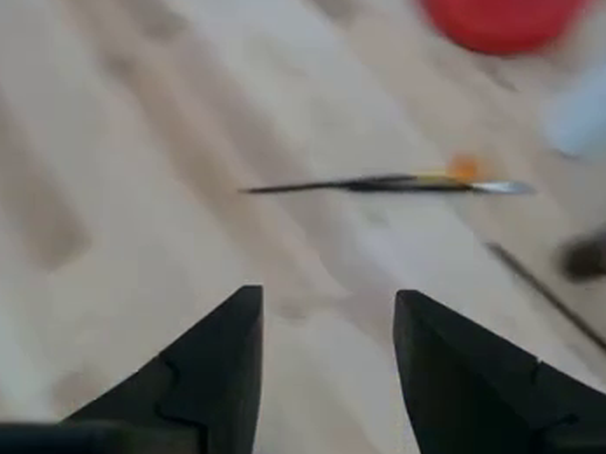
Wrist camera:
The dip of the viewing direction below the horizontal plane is 77°.
